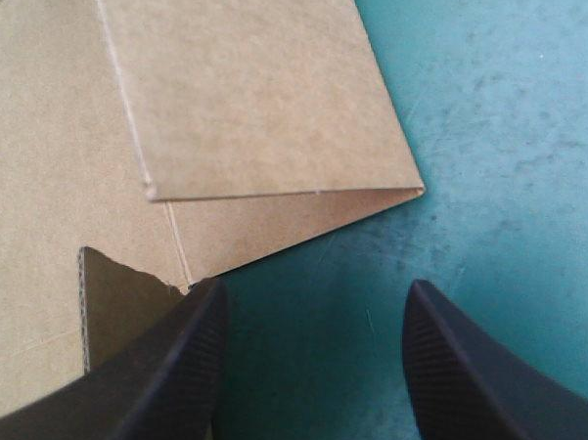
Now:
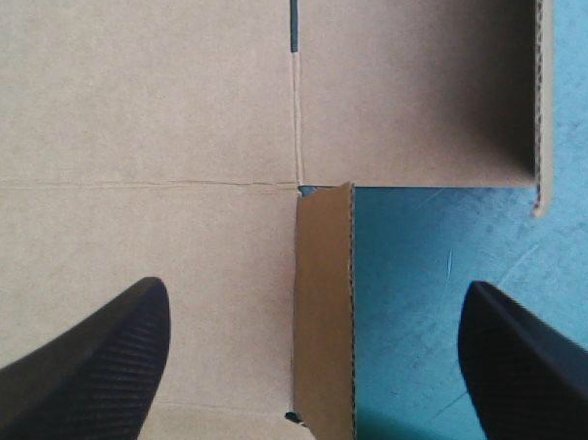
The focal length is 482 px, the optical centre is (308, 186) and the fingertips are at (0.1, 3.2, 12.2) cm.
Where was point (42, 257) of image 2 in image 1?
out of view
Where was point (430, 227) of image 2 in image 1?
[337, 285]
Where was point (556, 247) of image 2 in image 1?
[486, 263]
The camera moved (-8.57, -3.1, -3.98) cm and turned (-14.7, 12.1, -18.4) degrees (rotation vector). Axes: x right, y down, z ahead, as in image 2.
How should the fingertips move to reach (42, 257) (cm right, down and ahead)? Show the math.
Same point in image 1: out of view, so can't triangulate
Estimated depth ~ 24.4 cm
Right of the camera ~ -13.3 cm
Down from the camera ~ 3.6 cm
Offset = (right, down, depth) - fingertips = (-13.3, 3.6, 24.4) - (0.1, 3.2, 12.2) = (-13.4, 0.4, 12.2) cm
Between the fingers? no
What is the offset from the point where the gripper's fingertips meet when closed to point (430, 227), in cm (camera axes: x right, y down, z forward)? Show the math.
Same point in image 1: (337, 285)
Lens distortion: small
Without the rotation = (337, 285) rotated by (14.7, -12.1, 18.4) degrees = (223, 150)
Parallax in x = 223 - 430 = -207 px
Pixels from centre = 223 - 308 = -85 px
Depth = (focal length * move right - pixels from centre * move ahead) / parallax = (482 * (-8.57) - (-85) * (-3.98)) / (-207) = (-4130.74 - 338.3) / (-207) = -4469.04 / (-207) = 21.6 cm
Right of the camera = (x - centre x) * depth / focal length = (430 - 308) * 21.6 / 482 = 5.5 cm
Down from the camera = (y - centre y) * depth / focal length = (227 - 186) * 21.6 / 482 = 1.8 cm
Offset = (right, down, depth) - fingertips = (5.5, 1.8, 21.6) - (0.1, 3.2, 12.2) = (5.4, -1.4, 9.4) cm
Between the fingers? no
